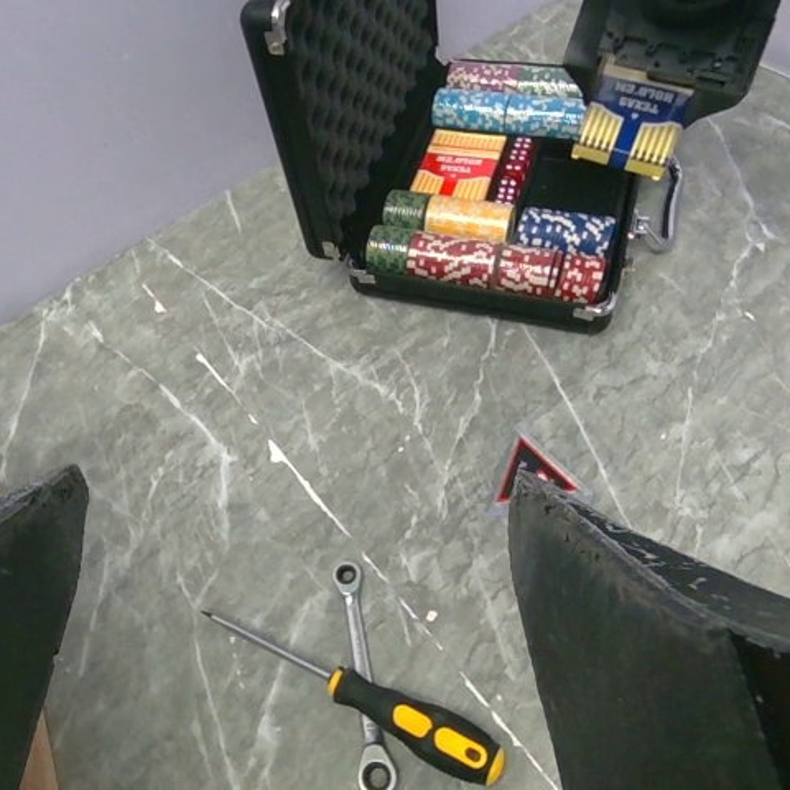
lateral move to align with the wrench @ (x=344, y=583) - 17 millimetres to the right
gripper lateral delta to the screwdriver @ (x=436, y=733) - 66 millimetres to the right
axial distance tip to the red-black triangle marker @ (x=529, y=448) - 204 millimetres
tool tip to the screwdriver @ (x=436, y=733) along axis - 21 millimetres
the wrench @ (x=344, y=583) approach depth from the gripper tips - 119 millimetres
